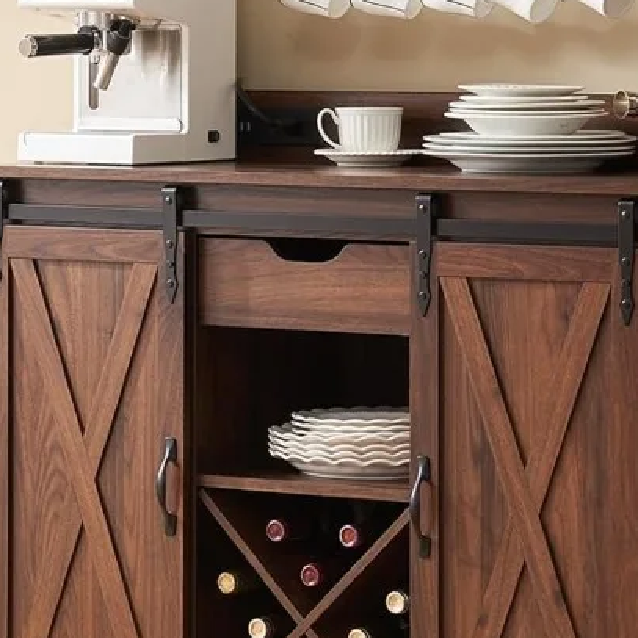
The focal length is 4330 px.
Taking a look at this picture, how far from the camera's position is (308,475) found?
5830 mm

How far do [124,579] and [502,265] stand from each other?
81cm

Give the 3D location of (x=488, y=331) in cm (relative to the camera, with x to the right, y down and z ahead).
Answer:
(22, 2, 549)

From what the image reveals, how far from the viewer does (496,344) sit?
549 centimetres

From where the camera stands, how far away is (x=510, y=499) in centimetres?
549

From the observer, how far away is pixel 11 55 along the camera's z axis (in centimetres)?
682

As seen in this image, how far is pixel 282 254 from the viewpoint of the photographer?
5.90 meters

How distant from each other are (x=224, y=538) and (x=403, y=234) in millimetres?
588

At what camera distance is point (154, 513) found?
5.90 meters

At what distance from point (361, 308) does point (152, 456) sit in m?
0.42

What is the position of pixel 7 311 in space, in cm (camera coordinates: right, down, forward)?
(-44, -1, 609)

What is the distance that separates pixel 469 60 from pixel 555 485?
3.27 feet

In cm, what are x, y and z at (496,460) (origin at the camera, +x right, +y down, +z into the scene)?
(23, 18, 551)

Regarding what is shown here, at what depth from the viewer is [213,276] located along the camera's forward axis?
19.2 ft

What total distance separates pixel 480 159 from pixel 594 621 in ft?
2.21

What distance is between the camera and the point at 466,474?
219 inches

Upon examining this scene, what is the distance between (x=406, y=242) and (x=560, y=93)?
32 cm

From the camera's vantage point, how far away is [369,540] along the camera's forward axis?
5.96 metres
